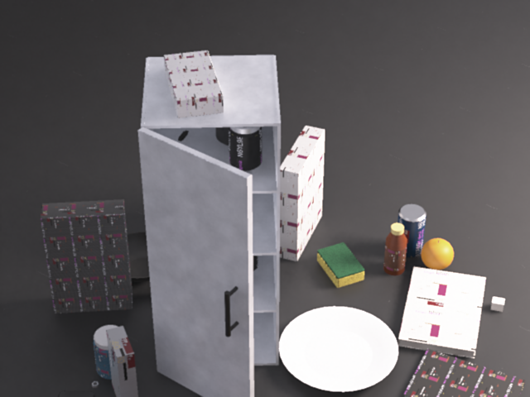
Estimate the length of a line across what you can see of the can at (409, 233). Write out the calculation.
Physical size ≈ 13.2 cm
Edges: (407, 257), (413, 205)
Apparent size = √((413 − 407)² + (257 − 205)²) = 52 px
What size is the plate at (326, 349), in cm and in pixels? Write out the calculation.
Physical size ≈ 26.2 cm
Edges: (279, 349), (397, 349)
Apparent size = 397 − 279 = 118 px
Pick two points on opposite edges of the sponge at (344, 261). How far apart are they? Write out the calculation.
Physical size ≈ 7.9 cm
Edges: (328, 274), (353, 255)
Apparent size = √((353 − 328)² + (274 − 255)²) = 31 px
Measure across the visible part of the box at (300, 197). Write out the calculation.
Physical size ≈ 31.4 cm
Edges: (298, 258), (303, 129)
Apparent size = √((303 − 298)² + (258 − 129)²) = 129 px
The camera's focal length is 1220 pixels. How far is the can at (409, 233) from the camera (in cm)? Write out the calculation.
Distance = focal length × physical size / apparent size = 1220 × 13.2 / 52 = 309.7 cm
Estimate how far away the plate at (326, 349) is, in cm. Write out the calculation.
Distance = focal length × physical size / apparent size = 1220 × 26.2 / 118 = 270.9 cm
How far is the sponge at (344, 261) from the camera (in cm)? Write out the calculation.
Distance = focal length × physical size / apparent size = 1220 × 7.9 / 31 = 310.9 cm
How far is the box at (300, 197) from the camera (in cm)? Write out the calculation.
Distance = focal length × physical size / apparent size = 1220 × 31.4 / 129 = 297.0 cm
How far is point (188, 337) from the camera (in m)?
2.543
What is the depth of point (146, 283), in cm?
291.5
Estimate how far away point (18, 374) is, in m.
2.683
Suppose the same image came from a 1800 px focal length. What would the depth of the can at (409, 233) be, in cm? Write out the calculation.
Distance = focal length × physical size / apparent size = 1800 × 13.2 / 52 = 456.9 cm
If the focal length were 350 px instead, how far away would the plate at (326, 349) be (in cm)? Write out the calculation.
Distance = focal length × physical size / apparent size = 350 × 26.2 / 118 = 77.7 cm
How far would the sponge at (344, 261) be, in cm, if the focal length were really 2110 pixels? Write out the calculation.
Distance = focal length × physical size / apparent size = 2110 × 7.9 / 31 = 537.7 cm
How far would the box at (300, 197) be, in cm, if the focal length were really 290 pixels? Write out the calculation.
Distance = focal length × physical size / apparent size = 290 × 31.4 / 129 = 70.6 cm
